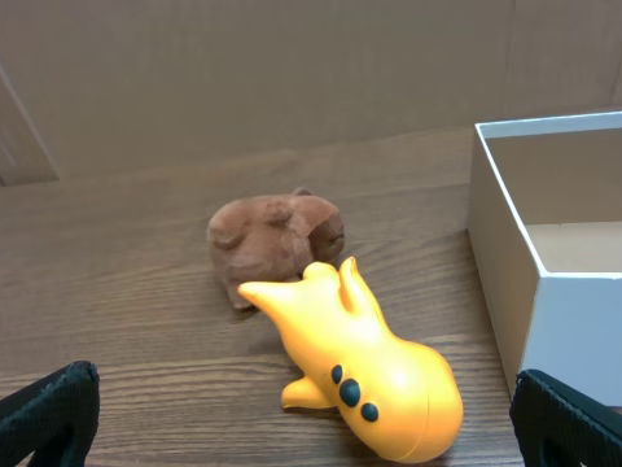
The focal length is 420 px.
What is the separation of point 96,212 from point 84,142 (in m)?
0.145

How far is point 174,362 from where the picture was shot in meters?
0.315

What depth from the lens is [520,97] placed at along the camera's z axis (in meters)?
0.569

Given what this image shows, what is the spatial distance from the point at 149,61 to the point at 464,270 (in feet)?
1.548

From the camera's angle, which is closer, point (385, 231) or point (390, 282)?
point (390, 282)

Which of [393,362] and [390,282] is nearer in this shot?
[393,362]

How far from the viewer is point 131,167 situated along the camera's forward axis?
2.119ft

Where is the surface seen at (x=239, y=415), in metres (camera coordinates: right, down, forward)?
(-0.046, 0.117, 0.269)

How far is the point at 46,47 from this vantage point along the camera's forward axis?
545 mm

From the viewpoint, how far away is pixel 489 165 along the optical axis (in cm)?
29.5

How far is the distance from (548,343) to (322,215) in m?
0.182

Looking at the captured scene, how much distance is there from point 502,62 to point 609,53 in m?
0.134

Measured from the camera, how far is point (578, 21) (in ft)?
1.683

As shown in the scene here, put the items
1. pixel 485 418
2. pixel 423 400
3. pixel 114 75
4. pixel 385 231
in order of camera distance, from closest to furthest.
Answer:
pixel 423 400 < pixel 485 418 < pixel 385 231 < pixel 114 75

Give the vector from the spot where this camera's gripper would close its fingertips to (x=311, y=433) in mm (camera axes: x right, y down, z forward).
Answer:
(2, 86, 156)

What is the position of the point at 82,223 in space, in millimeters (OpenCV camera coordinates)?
(-286, -12, 524)

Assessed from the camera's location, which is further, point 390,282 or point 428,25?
point 428,25

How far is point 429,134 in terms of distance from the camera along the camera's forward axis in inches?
22.67

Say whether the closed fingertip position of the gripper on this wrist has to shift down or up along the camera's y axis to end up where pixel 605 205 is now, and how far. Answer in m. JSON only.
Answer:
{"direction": "up", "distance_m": 0.058}

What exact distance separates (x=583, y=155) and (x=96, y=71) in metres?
0.576

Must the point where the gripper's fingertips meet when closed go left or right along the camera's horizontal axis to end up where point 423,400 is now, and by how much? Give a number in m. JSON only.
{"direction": "right", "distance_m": 0.054}

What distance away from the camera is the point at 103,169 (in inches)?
25.51

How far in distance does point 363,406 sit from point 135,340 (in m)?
0.219

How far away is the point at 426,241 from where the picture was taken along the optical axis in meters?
0.384

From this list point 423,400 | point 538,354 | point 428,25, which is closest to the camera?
point 423,400

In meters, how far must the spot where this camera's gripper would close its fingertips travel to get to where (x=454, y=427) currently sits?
0.142

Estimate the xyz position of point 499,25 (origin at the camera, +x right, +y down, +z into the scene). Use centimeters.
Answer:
(23.3, -25.7, 51.7)
